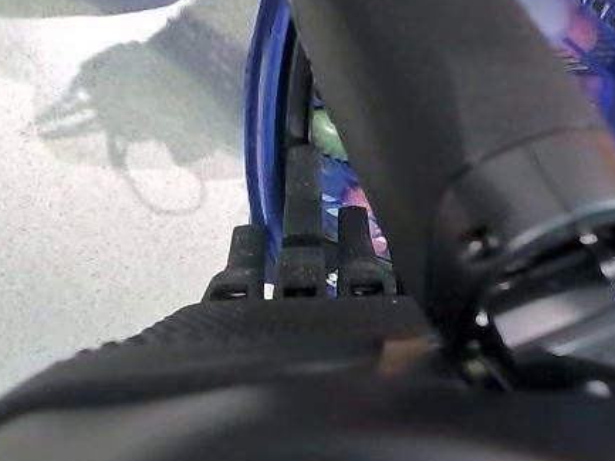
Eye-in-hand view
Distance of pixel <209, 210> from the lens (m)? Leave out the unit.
0.544
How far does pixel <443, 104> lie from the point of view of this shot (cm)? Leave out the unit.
5.6
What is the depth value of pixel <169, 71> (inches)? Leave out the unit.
18.9
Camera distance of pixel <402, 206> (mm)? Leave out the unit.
61
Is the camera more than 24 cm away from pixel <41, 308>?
yes
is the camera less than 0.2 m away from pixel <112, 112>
no
